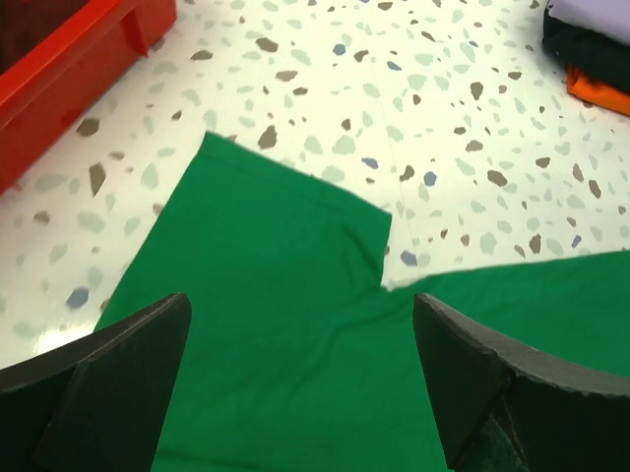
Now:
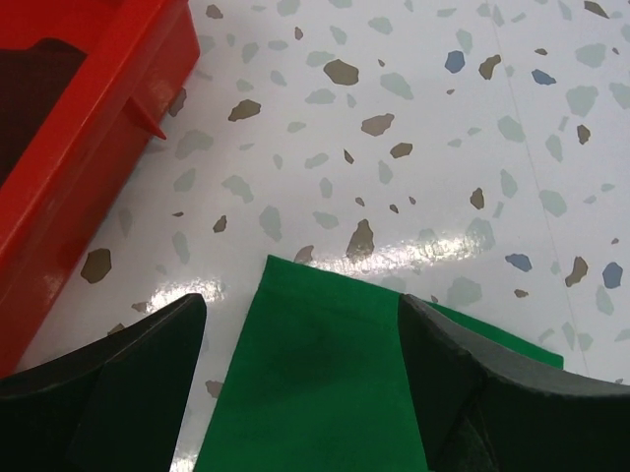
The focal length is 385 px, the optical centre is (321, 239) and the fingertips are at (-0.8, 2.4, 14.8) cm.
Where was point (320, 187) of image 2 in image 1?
[245, 104]
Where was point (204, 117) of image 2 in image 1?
[174, 55]
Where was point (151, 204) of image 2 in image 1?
[131, 97]
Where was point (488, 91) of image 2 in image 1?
[358, 68]
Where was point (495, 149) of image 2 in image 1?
[360, 99]
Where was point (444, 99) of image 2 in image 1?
[330, 68]
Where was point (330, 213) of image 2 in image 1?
[250, 119]
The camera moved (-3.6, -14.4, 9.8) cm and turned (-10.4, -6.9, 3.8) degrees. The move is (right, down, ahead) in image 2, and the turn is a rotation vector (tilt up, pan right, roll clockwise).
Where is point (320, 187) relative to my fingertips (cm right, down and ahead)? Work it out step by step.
In image 1: (245, 104)
Lens distortion: small
With the camera's turn undone = (245, 104) rotated by (10.4, 6.9, -3.8) degrees = (276, 27)
Shift in y = 27 - 187 = -160 px
Pixels from centre = 27 - 239 = -212 px
Depth = (focal length · move down - pixels from centre · move ahead) / shift = (385 · (-14.4) - (-212) · 9.8) / (-160) = (-5544 - (-2077.6)) / (-160) = -3466.4 / (-160) = 21.7 cm
Right of the camera = (x - centre x) · depth / focal length = (320 - 321) · 21.7 / 385 = -0.1 cm
Down from the camera = (y - centre y) · depth / focal length = (187 - 239) · 21.7 / 385 = -2.9 cm
Offset = (right, down, depth) - fingertips = (-0.1, -2.9, 21.7) - (-0.8, 2.4, 14.8) = (0.7, -5.3, 6.9) cm
Between the fingers? no
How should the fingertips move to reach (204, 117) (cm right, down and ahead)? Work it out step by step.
In image 1: (174, 55)
Lens distortion: small
With the camera's turn undone = (174, 55) rotated by (10.4, 6.9, -3.8) degrees = (198, -20)
Shift in y = -20 - 117 = -137 px
Pixels from centre = -20 - 239 = -259 px
Depth = (focal length · move down - pixels from centre · move ahead) / shift = (385 · (-14.4) - (-259) · 9.8) / (-137) = (-5544 - (-2538.2)) / (-137) = -3005.8 / (-137) = 21.9 cm
Right of the camera = (x - centre x) · depth / focal length = (204 - 321) · 21.9 / 385 = -6.7 cm
Down from the camera = (y - centre y) · depth / focal length = (117 - 239) · 21.9 / 385 = -6.9 cm
Offset = (right, down, depth) - fingertips = (-6.7, -6.9, 21.9) - (-0.8, 2.4, 14.8) = (-5.9, -9.3, 7.1) cm
Between the fingers? no
